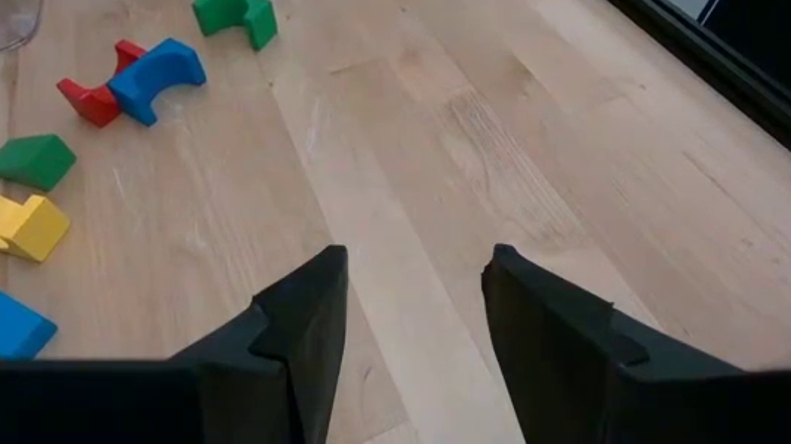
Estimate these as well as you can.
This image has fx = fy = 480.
Input: you're the gripper. is the yellow block at column 15, row 228 less than 60 cm from your fingertips?
[A] Yes
[B] No
Output: [A] Yes
Input: you're the gripper. is the blue curved block at column 168, row 67 less than 24 cm from your fingertips?
[A] Yes
[B] No
Output: [B] No
